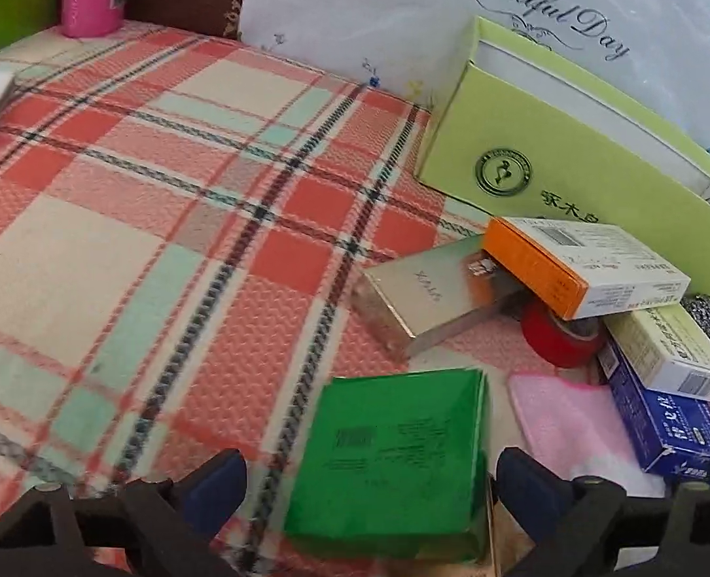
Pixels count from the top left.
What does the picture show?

A gripper is over a green box on a plaid cloth, with several small boxes, a red roll of tape and a pink cloth nearby.

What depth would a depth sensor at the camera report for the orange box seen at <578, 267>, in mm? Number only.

205

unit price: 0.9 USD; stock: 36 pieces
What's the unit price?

The unit price is 0.9 USD.

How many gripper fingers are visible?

Two gripper fingers are visible.

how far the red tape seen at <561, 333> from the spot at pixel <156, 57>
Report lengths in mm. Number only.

358

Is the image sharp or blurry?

Blurry

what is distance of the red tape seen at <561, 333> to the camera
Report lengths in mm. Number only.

232

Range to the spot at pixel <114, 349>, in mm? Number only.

175

